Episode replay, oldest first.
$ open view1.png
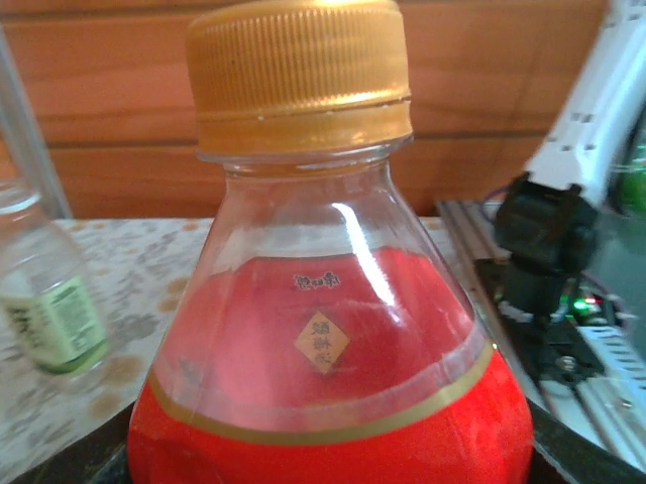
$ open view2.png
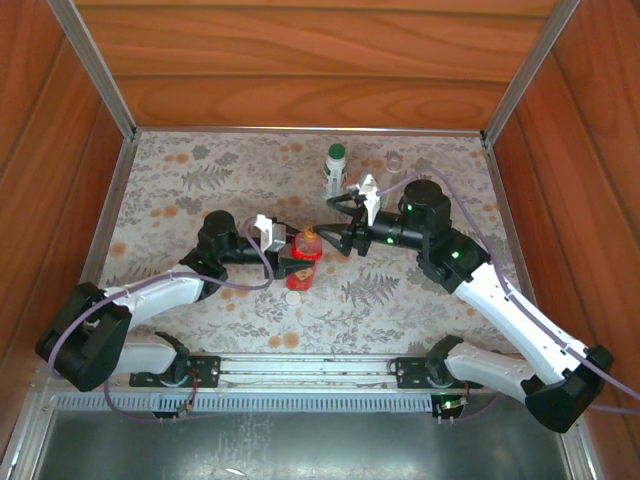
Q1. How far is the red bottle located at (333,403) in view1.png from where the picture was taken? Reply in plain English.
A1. 6.2 centimeters from the camera.

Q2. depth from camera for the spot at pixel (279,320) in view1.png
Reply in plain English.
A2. It's roughly 6.7 centimeters from the lens.

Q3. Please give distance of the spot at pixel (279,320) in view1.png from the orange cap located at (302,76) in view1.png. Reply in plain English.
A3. Best guess: 4.1 centimeters.

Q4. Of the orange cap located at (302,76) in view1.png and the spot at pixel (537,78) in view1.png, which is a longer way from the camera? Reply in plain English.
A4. Looks like the spot at pixel (537,78) in view1.png.

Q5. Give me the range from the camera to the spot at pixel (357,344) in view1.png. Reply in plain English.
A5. 6.5 centimeters or so.

